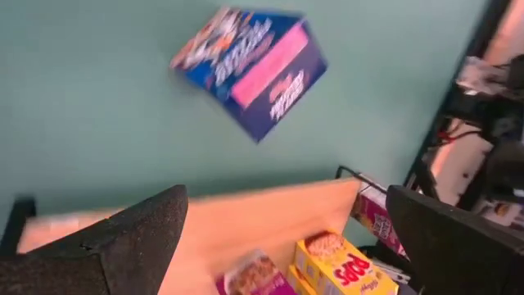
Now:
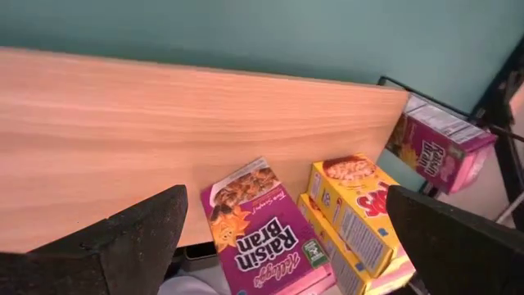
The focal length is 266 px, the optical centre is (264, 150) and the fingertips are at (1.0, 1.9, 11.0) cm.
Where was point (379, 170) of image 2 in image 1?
[346, 242]
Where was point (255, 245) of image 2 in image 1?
out of view
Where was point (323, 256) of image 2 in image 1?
out of view
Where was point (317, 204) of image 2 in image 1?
[302, 274]
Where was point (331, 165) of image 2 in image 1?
[310, 243]
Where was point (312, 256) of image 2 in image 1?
out of view
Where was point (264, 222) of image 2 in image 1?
out of view
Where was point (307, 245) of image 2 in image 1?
out of view
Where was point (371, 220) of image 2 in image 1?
[345, 289]
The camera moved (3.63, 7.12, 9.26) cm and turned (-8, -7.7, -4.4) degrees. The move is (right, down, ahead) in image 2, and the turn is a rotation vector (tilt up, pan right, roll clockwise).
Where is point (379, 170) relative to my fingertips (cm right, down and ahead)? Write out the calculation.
Same point in image 1: (346, 242)
Lens distortion: small
With the camera's turn undone = (346, 242) rotated by (8, 7.7, 4.4) degrees = (377, 213)
Parallax in y = 213 − 170 = 43 px
Pixels from centre = 213 − 150 = 63 px
Depth = (focal length × move down − pixels from centre × move ahead) / parallax = (266 × 7.12 − 63 × 9.26) / 43 = (1893.92 − 583.38) / 43 = 1310.54 / 43 = 30.5 cm
Right of the camera ≈ 13.3 cm
Down from the camera ≈ 2.4 cm
Offset = (right, down, depth) − fingertips = (13.3, 2.4, 30.5) − (1.0, 1.9, 11.0) = (12.3, 0.5, 19.5) cm
Between the fingers? no
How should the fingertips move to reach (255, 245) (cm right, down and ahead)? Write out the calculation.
Same point in image 1: out of view, so can't triangulate
Depth by eye ≈ 20.1 cm
Right of the camera = (x − centre x) × depth / focal length = (255 − 264) × 20.1 / 266 = -0.7 cm
Down from the camera = (y − centre y) × depth / focal length = (245 − 150) × 20.1 / 266 = 7.2 cm
Offset = (right, down, depth) − fingertips = (-0.7, 7.2, 20.1) − (1.0, 1.9, 11.0) = (-1.7, 5.3, 9.1) cm
Between the fingers? no
